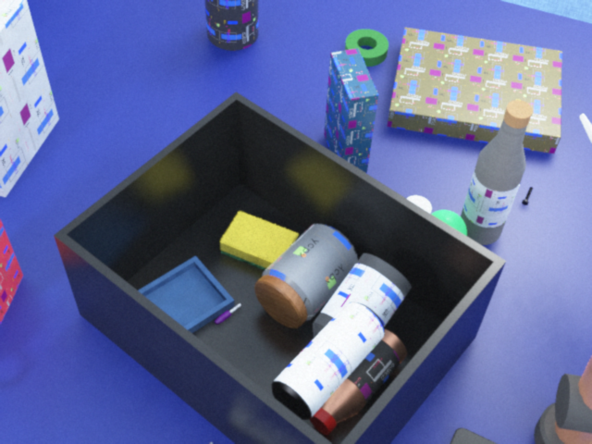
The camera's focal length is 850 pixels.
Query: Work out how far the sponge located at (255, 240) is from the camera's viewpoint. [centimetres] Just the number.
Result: 111.8
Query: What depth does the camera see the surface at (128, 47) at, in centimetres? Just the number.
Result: 138.1
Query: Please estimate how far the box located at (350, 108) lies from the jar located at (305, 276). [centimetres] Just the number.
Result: 23.6
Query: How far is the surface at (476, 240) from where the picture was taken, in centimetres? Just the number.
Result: 115.6
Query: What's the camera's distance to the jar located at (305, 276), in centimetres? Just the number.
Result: 102.4
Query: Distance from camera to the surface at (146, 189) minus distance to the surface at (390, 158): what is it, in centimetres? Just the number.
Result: -22.9
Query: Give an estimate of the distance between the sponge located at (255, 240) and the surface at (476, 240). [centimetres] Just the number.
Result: 30.0
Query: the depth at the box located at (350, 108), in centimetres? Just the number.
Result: 111.0
